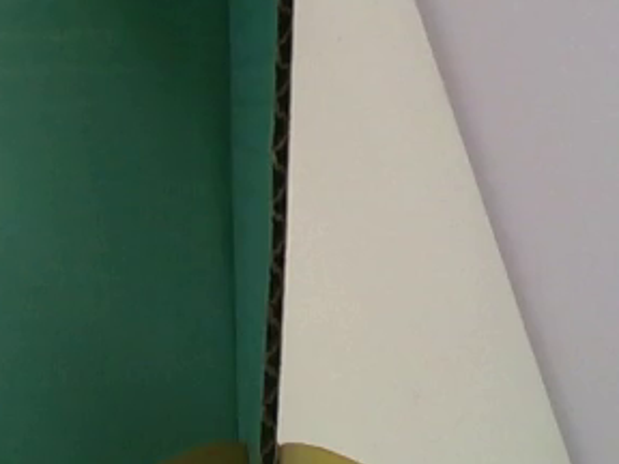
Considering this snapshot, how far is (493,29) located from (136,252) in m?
0.428

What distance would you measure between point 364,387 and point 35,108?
29.9cm

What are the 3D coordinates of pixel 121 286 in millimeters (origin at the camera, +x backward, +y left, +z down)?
(-121, 27, 8)

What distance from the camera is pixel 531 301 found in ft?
1.856

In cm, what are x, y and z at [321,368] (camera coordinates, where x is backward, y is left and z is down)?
(-36.8, -0.5, 5.9)

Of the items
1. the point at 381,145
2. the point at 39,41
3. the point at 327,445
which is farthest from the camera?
the point at 381,145

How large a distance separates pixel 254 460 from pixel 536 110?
1.517ft

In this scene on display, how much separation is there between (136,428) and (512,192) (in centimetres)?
44.9

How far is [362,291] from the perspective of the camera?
16.00 inches

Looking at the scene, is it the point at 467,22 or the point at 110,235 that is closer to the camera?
the point at 110,235

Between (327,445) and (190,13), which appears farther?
(327,445)

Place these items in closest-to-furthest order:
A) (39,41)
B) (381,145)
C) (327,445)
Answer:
(39,41)
(327,445)
(381,145)

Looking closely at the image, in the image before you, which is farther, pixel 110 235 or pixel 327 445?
pixel 327 445

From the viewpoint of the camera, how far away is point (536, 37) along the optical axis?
1.625ft

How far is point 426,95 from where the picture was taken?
50.6 centimetres

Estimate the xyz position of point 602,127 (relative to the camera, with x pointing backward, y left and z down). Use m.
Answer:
(-0.494, -0.170, -0.061)

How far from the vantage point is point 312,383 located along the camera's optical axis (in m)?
0.362

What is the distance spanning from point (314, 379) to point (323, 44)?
16.5 cm

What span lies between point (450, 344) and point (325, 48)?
0.587ft

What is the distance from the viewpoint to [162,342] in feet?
0.404

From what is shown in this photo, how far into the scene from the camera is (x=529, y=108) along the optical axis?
51.4 centimetres

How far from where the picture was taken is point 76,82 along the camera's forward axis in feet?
0.380

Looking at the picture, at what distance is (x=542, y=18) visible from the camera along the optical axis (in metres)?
0.488
